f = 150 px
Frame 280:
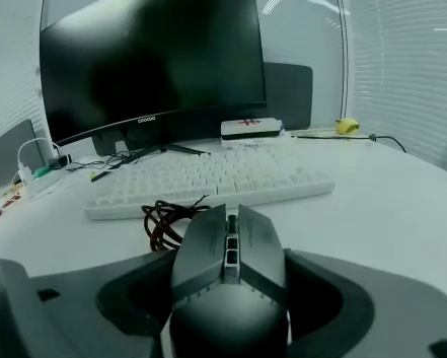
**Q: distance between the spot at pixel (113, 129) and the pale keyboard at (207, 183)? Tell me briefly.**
Around 12.5 in.

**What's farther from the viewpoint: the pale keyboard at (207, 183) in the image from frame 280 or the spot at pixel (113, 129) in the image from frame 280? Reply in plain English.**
Farther: the spot at pixel (113, 129) in the image from frame 280

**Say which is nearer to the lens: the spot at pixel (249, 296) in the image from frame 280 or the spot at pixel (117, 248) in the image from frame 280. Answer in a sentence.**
It looks like the spot at pixel (249, 296) in the image from frame 280 is nearer.

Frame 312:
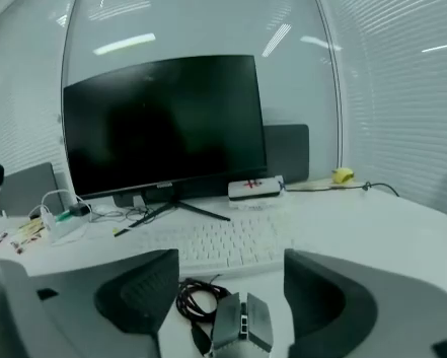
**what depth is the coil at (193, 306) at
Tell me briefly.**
Approximately 6.9 in.

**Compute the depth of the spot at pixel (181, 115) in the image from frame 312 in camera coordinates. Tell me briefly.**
Somewhere near 15.7 in.

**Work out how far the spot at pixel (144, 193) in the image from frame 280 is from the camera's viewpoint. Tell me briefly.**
Close to 7.7 in.

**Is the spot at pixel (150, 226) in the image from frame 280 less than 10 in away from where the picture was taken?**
Yes.

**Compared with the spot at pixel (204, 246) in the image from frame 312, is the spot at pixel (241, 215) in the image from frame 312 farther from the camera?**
Yes.

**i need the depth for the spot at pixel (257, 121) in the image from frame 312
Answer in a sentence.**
It's about 17.0 in away.

